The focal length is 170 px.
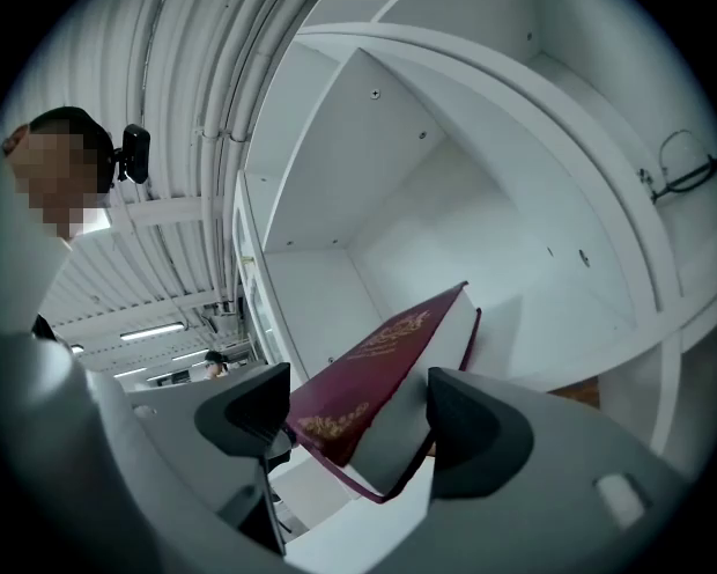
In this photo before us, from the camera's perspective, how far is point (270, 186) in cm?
45.5

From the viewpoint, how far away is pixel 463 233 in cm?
27.8

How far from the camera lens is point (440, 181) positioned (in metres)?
0.283

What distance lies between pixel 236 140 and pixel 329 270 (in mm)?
1005

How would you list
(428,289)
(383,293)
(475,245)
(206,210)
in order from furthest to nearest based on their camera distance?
(206,210)
(383,293)
(428,289)
(475,245)

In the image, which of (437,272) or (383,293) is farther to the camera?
(383,293)

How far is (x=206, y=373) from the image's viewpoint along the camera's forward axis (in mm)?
1367

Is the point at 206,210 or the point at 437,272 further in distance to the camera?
the point at 206,210

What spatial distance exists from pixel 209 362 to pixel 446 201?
7.345 ft

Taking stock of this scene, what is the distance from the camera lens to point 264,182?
0.450 meters

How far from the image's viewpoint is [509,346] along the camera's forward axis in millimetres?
251

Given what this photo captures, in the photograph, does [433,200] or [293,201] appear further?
[433,200]

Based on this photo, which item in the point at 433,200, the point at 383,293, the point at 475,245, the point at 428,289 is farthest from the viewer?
the point at 383,293

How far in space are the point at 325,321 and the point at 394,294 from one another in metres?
0.174

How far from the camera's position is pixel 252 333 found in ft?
9.084

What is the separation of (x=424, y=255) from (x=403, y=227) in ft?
0.259

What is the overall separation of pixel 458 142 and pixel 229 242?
1.790m

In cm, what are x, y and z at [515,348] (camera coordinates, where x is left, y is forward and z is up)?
(-28.3, 24.3, -11.3)

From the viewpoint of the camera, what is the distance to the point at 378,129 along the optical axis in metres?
0.202

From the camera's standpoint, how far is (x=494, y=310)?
262 mm

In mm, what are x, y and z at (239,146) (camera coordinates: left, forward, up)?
(681, 722, 802)

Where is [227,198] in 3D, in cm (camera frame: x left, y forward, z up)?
(92.9, 98.9, 62.3)

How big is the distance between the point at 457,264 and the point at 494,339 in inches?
6.24
